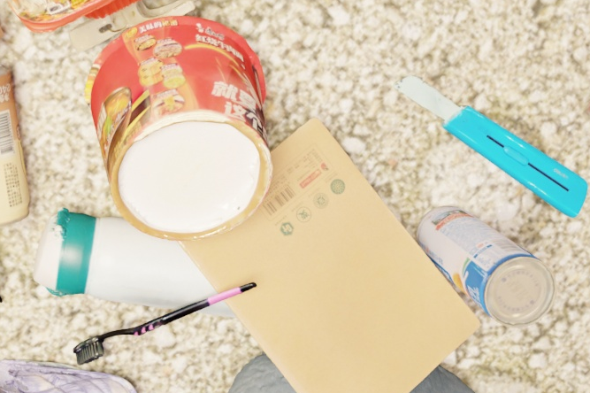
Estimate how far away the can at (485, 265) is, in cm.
62.8
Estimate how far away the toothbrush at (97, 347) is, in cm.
62.5
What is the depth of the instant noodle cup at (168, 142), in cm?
57.3
